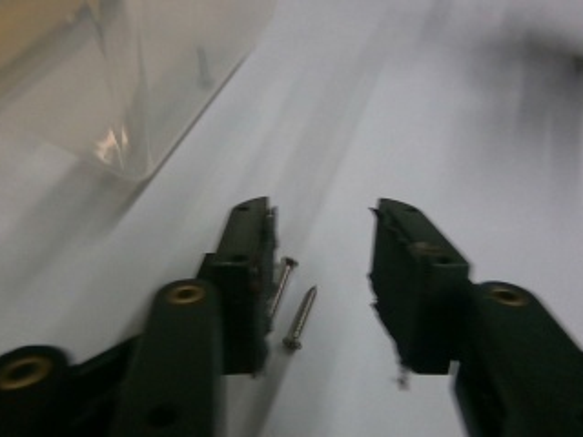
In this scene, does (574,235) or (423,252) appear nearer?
(423,252)

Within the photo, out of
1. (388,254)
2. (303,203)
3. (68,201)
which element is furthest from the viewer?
(303,203)

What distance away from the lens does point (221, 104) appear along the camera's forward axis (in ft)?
0.61

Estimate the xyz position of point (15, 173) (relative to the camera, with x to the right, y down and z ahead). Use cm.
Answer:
(-10.3, -1.7, 14.5)

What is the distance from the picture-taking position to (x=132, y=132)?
166mm

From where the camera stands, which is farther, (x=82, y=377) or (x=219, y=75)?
(x=219, y=75)

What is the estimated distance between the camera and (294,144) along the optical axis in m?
0.18

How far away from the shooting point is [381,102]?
0.21 meters

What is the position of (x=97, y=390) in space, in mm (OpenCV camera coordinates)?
(-31, 28, 63)

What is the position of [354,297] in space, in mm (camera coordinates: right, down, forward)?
(24, 30, 151)

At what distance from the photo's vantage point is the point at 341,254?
0.16 meters

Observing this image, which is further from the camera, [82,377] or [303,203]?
[303,203]

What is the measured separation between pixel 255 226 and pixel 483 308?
4.9 centimetres

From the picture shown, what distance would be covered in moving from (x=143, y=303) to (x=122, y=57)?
123 millimetres

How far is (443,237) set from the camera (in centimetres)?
8.4

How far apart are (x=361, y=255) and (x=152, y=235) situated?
0.08m

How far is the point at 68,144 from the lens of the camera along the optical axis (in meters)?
0.16

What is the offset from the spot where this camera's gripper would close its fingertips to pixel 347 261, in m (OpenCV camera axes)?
(0.014, 0.009, 0.044)

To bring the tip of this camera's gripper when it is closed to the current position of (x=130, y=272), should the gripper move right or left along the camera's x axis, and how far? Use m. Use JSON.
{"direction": "left", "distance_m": 0.064}

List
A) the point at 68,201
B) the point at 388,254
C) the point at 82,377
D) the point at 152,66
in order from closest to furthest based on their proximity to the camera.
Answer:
the point at 82,377 < the point at 388,254 < the point at 68,201 < the point at 152,66

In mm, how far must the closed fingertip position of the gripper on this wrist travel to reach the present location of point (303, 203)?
56

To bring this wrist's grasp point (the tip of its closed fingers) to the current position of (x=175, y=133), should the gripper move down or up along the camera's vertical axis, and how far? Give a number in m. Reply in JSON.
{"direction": "up", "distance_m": 0.044}

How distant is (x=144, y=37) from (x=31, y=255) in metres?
0.12

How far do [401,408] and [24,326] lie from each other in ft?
0.41

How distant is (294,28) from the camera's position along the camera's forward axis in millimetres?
228

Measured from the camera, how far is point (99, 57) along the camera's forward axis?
0.18 metres

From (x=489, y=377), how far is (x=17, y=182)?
159 mm
